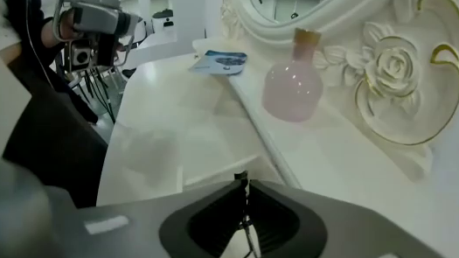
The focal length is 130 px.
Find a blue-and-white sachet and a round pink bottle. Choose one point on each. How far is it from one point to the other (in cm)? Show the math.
Blue-and-white sachet: at (220, 61), depth ~ 29.4 cm
Round pink bottle: at (293, 88), depth ~ 14.5 cm
Gap in the image plane ~ 14.8 cm
Depth gap = 29.4 - 14.5 = 14.9 cm
Straight-line distance = sqrt(gap in the image plane**2 + depth gap**2) = sqrt(14.8**2 + 14.9**2) = 21.0 cm
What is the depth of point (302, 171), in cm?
11.7
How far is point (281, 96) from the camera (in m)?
0.158
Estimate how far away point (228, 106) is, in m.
0.323
